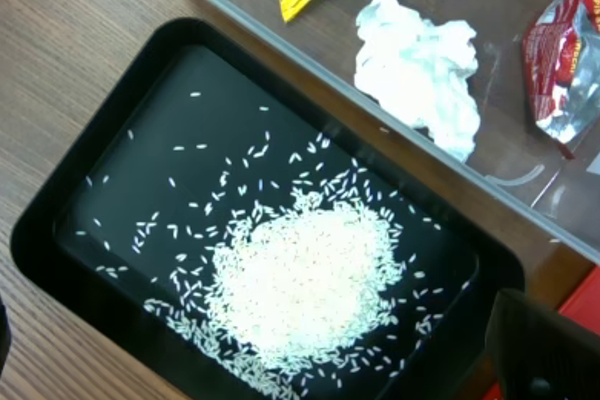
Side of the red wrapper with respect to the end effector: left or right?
right

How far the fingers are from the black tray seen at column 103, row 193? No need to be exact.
0.26 m

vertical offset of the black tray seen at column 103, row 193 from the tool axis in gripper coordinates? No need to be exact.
0.11 m down

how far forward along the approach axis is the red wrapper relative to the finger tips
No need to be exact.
0.20 m

